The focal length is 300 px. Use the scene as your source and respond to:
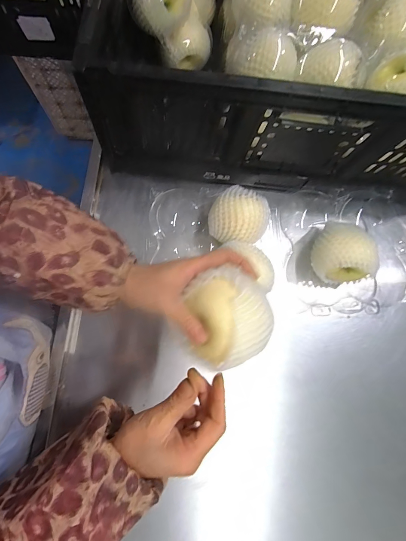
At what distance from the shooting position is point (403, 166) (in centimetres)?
46.0

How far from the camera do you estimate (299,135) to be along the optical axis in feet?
1.31

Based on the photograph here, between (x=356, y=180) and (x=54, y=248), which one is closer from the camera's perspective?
(x=54, y=248)

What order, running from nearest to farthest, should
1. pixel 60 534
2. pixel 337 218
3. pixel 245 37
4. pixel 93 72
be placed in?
1. pixel 60 534
2. pixel 93 72
3. pixel 245 37
4. pixel 337 218

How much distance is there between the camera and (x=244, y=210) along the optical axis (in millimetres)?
429

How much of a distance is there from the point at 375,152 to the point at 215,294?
1.093 ft

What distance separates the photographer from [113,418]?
0.32 metres

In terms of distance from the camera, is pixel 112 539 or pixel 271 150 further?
pixel 271 150

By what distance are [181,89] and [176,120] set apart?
6.4cm

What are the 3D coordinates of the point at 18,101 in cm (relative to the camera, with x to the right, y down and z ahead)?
(-88.3, -80.9, 127.2)

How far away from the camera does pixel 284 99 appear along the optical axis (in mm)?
316

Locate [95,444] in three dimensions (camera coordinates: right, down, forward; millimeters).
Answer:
(-93, 146, 257)

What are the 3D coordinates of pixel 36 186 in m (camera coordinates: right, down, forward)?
(-0.185, -0.094, 0.306)

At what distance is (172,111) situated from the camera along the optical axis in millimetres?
356

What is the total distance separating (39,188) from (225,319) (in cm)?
24.5

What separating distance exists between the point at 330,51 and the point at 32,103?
142.1 cm

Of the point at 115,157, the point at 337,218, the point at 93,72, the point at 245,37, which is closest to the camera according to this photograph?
the point at 93,72

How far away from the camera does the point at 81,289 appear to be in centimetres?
27.8

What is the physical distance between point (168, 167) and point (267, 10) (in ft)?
0.85

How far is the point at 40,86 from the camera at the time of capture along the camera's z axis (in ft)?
3.38

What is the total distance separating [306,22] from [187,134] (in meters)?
0.23

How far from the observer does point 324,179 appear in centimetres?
49.4

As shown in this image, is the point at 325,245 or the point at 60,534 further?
the point at 325,245
